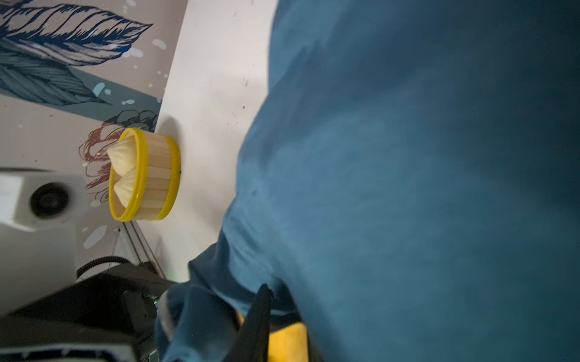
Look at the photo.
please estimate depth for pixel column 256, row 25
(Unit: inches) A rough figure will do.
Roughly 11 inches.
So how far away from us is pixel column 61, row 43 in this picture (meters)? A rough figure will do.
It's about 0.38 meters away.
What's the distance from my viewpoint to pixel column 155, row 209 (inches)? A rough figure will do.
About 14 inches from the camera.
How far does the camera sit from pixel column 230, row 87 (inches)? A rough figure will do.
I'd say 12 inches.
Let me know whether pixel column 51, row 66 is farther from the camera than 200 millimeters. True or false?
True.
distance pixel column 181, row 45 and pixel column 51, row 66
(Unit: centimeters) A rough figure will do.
Close to 23 centimeters.
